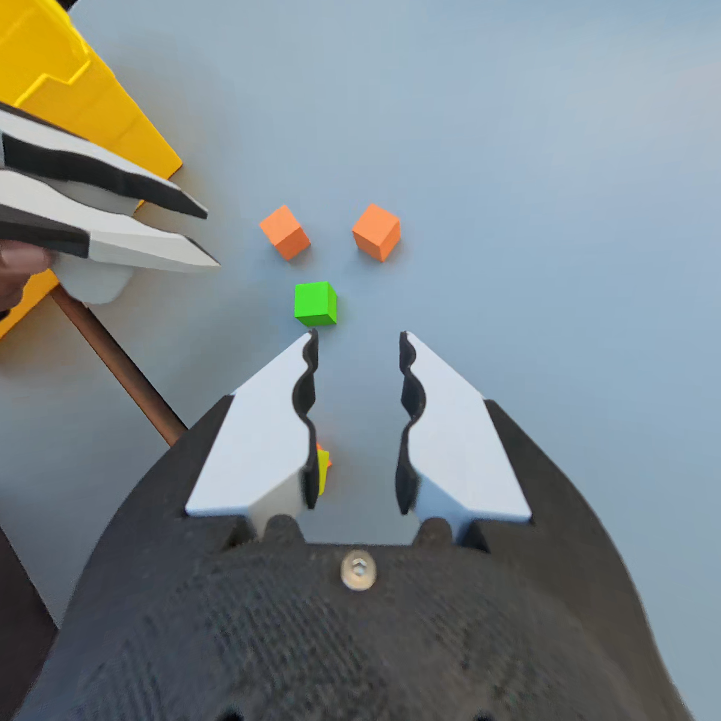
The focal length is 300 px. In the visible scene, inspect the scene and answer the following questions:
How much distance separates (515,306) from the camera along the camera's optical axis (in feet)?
0.72

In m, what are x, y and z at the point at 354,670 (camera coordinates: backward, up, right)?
(-0.040, -0.041, -0.001)

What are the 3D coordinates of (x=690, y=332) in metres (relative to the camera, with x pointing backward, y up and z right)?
(-0.196, 0.018, 0.214)

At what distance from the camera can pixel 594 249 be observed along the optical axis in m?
0.21

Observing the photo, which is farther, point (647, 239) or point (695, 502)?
point (647, 239)

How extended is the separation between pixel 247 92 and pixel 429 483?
0.39 metres

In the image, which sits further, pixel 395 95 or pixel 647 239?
pixel 395 95

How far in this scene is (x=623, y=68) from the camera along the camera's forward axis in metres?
0.23

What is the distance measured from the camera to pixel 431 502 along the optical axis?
70 millimetres

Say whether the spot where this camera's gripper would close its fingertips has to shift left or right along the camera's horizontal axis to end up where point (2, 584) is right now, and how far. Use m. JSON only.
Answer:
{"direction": "left", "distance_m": 0.271}

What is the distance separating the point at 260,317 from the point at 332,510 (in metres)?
0.16

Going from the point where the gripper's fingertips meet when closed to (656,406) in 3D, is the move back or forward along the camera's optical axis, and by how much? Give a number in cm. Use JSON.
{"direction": "forward", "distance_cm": 4.1}

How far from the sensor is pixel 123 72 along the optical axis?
32.6 cm

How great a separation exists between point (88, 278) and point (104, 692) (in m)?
0.19

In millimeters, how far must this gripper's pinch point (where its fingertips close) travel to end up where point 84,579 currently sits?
123

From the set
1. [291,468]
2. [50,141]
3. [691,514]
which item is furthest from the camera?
[691,514]

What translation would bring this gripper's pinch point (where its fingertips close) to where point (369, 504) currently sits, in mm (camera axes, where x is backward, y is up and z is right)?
(-61, -116, 6)

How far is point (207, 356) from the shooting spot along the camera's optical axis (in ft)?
0.83

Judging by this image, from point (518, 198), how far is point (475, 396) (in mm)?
211

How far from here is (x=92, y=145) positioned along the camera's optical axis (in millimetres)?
173

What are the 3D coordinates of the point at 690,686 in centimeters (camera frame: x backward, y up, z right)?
(-16.8, -18.1, 18.4)

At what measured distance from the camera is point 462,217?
23.6 cm

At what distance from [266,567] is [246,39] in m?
0.45

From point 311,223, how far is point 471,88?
0.17 m

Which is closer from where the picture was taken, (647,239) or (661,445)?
(661,445)

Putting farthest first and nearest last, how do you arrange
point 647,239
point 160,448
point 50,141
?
point 160,448, point 647,239, point 50,141

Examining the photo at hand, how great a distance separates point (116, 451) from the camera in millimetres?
253
